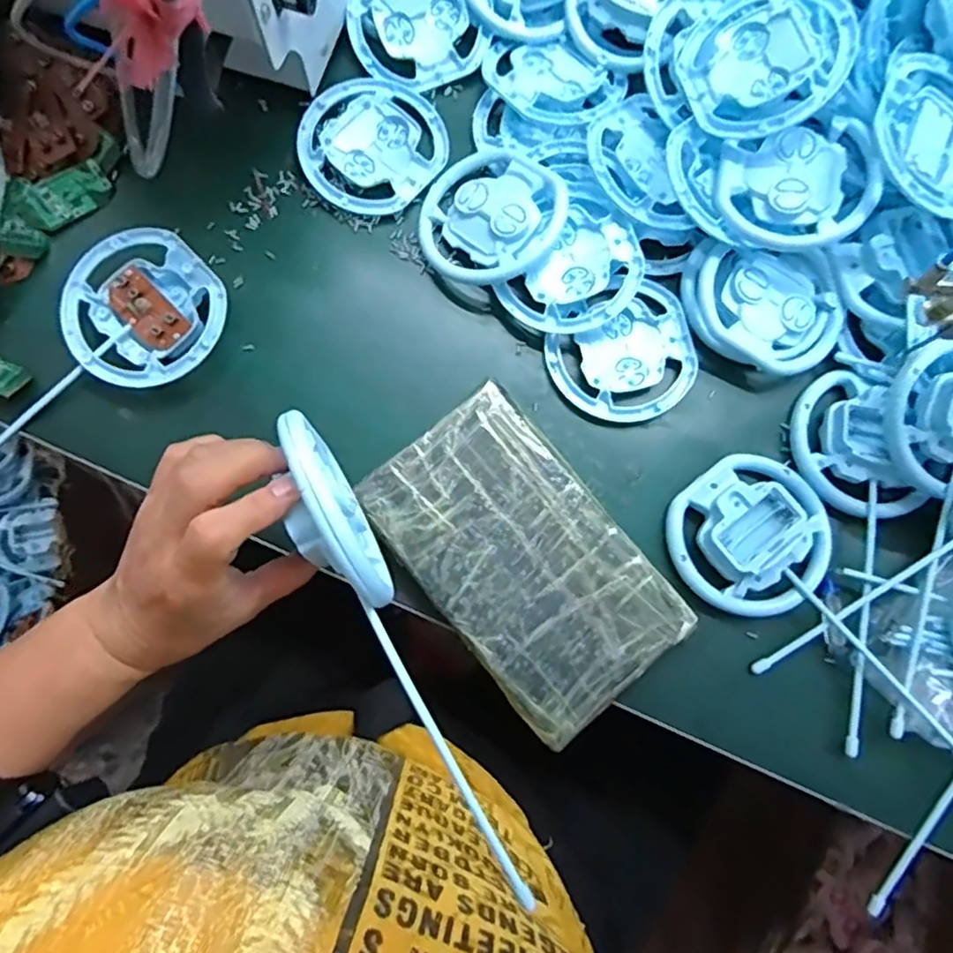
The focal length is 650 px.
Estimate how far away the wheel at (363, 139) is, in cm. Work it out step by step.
Opposite edges: (295, 146), (449, 146)
Actual span ≈ 11.3 cm
Span in pixels = 449 - 295 = 154 px
Distance from the camera = focal length · actual span / span in pixels = 650 · 11.3 / 154 = 47.7 cm
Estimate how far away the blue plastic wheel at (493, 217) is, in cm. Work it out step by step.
Opposite edges: (419, 216), (567, 216)
Actual span ≈ 10.4 cm
Span in pixels = 567 - 419 = 148 px
Distance from the camera = focal length · actual span / span in pixels = 650 · 10.4 / 148 = 45.7 cm
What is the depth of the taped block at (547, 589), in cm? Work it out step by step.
Opposite edges: (413, 440), (627, 687)
Actual span ≈ 20.9 cm
Span in pixels = √((627 - 413)² + (687 - 440)²) = 327 px
Distance from the camera = focal length · actual span / span in pixels = 650 · 20.9 / 327 = 41.5 cm
